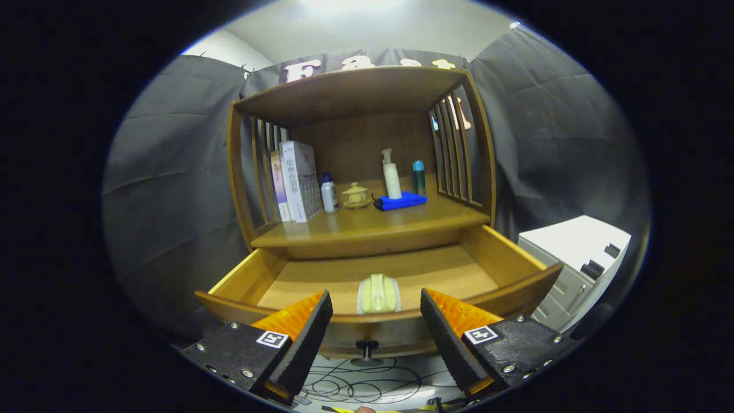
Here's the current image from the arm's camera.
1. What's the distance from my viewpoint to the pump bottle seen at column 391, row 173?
569 millimetres
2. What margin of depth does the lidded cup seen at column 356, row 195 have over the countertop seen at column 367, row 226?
157 millimetres
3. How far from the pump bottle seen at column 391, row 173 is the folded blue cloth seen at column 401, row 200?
118 millimetres
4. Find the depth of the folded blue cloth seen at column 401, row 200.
513 millimetres
